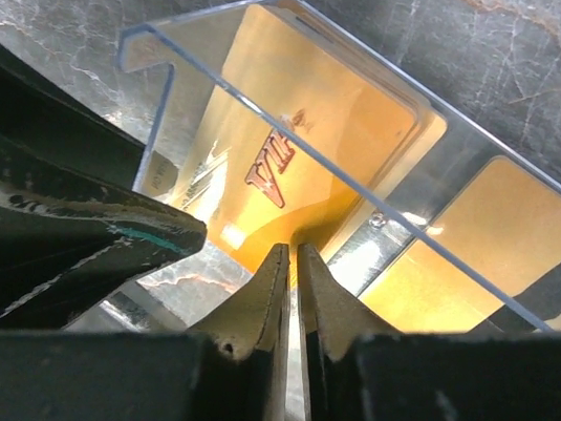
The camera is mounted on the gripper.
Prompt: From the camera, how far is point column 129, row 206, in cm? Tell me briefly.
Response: Estimated at 11.8 cm.

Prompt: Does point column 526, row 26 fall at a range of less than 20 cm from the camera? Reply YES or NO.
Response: YES.

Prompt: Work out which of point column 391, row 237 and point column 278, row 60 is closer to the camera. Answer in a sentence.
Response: Point column 278, row 60 sits closer.

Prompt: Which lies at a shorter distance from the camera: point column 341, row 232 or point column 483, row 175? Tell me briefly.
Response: Closer: point column 483, row 175

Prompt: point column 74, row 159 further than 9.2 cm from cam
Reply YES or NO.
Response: YES.

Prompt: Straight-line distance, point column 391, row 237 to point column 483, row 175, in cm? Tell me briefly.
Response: Approximately 3.6 cm.

